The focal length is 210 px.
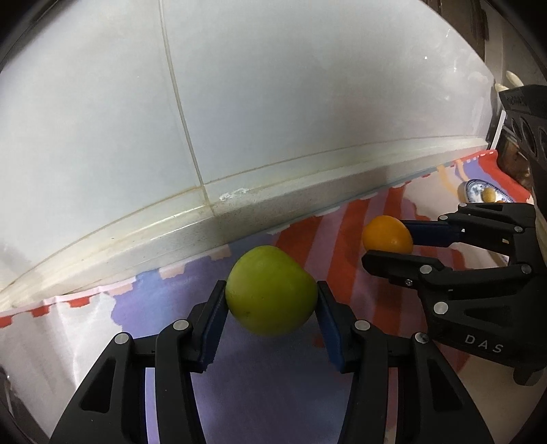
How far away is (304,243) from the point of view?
17.1cm

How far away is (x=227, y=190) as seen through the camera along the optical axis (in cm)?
15.3

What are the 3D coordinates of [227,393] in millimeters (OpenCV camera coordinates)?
(-27, 101, 101)

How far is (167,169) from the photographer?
4.81 inches

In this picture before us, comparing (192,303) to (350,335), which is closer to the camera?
(350,335)

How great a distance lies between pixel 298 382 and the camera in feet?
0.341

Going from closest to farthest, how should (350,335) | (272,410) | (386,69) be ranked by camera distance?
(350,335), (272,410), (386,69)

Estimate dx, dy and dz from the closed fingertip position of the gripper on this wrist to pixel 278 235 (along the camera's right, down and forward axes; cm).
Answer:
(0.6, -3.2, 4.2)

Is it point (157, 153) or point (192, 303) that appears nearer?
point (157, 153)

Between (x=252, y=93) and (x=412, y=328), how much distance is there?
194 mm

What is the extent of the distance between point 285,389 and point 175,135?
0.554 feet

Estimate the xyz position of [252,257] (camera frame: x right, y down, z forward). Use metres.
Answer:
(-0.009, 0.013, 0.104)

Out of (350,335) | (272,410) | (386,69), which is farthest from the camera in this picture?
(386,69)

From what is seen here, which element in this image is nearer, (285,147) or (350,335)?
(350,335)

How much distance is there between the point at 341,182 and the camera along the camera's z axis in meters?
0.175

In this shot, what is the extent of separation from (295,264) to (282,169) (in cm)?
8.6

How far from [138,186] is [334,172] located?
0.511 ft

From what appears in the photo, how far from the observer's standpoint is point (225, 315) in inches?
3.98

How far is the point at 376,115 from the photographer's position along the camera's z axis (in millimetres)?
155

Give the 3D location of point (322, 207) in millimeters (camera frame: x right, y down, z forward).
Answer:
(47, -22, 186)

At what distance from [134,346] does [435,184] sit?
33.3 centimetres

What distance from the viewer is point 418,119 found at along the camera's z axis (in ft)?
0.576

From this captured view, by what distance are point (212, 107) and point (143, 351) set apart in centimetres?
13.1

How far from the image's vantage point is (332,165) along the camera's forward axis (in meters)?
0.174

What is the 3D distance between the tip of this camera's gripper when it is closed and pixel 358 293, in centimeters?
6.7

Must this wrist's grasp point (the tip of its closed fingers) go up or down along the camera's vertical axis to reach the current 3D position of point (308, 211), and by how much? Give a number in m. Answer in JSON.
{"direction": "up", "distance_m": 0.053}

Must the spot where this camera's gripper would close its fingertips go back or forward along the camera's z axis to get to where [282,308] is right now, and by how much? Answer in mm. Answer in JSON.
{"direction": "back", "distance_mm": 38}
